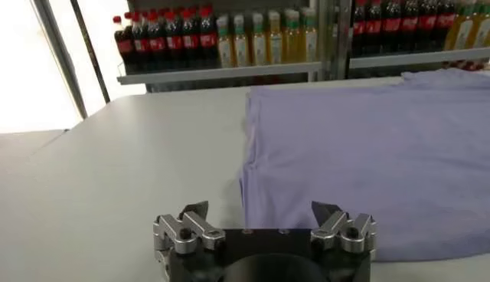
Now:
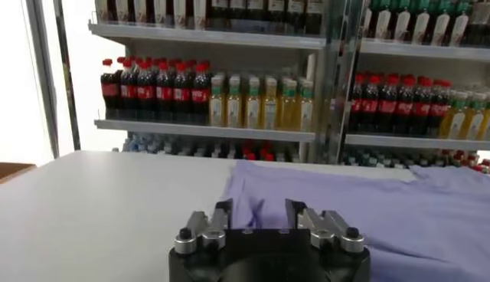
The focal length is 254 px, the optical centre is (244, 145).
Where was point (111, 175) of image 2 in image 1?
[156, 109]
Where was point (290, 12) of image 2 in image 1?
out of view
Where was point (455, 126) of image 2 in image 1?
[462, 36]
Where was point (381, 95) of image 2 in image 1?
[385, 13]
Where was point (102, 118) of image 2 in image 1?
[123, 74]
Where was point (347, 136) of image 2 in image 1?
[352, 60]
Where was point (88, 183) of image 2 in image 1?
[142, 116]
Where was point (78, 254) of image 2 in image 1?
[156, 151]
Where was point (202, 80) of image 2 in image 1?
[208, 24]
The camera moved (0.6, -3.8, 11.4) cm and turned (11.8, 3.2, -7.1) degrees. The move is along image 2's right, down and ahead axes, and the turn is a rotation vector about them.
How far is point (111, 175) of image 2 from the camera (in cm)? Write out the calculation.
Match in image 1: (156, 109)
Lens distortion: small
Without the rotation = (156, 109) rotated by (-11.8, -3.2, 7.1) degrees = (143, 150)
Parallax in x = 143 − 111 = 32 px
Pixels from centre = 143 − 244 = -101 px
Depth = (focal length × move right − pixels from centre × move ahead) / parallax = (254 × 0.6 − (-101) × 11.4) / 32 = (152.4 − (-1151.4)) / 32 = 1303.8 / 32 = 40.7 cm
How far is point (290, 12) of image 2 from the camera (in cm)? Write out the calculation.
Match in image 1: out of view, so can't triangulate
Depth ≈ 95.6 cm
